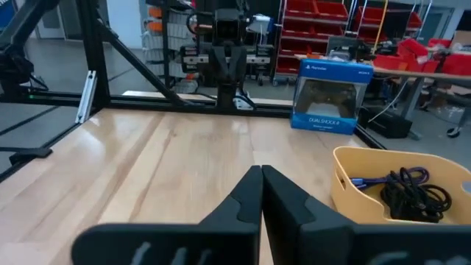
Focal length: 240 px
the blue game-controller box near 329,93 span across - 175 mm
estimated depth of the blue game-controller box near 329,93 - 618 mm
